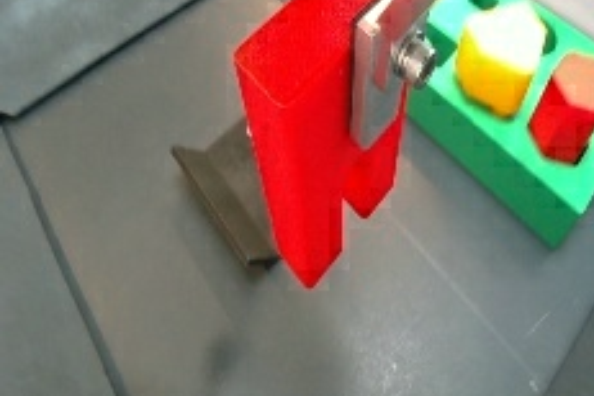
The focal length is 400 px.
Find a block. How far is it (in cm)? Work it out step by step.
Pixel: (500, 55)
Endpoints: (462, 38), (535, 68)
Size in the image = √((535 - 462)² + (68 - 38)²) = 79 px
Physical size ≈ 6.2 cm
Depth = focal length × physical size / size in the image = 400 × 6.2 / 79 = 31.4 cm
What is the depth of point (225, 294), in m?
0.348
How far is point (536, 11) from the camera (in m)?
0.429
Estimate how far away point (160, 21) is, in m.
0.501
